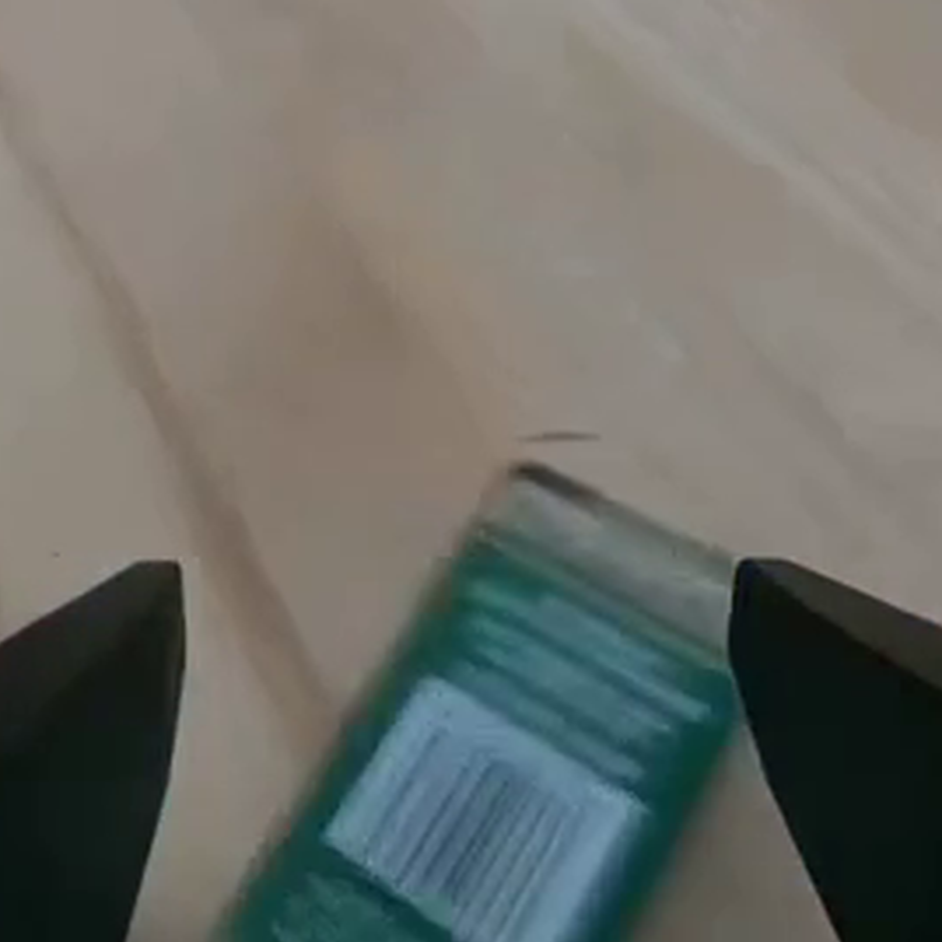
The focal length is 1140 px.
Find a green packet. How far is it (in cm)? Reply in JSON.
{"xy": [446, 894], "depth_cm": 12.8}
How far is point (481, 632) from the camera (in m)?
0.140
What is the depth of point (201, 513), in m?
0.208
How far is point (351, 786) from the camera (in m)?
0.136
